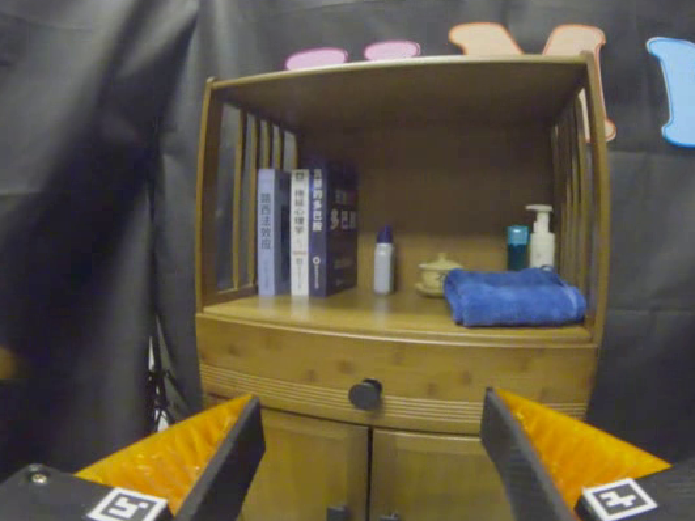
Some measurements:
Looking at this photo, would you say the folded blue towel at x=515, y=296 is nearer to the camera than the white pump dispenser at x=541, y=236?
yes

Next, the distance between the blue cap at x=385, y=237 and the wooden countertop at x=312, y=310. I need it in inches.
approx. 9.2 in

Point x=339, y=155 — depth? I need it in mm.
approx. 896 mm

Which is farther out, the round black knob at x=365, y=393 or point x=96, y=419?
point x=96, y=419

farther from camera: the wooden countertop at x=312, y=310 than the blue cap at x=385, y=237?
no

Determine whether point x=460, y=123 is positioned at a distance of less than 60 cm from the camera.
no

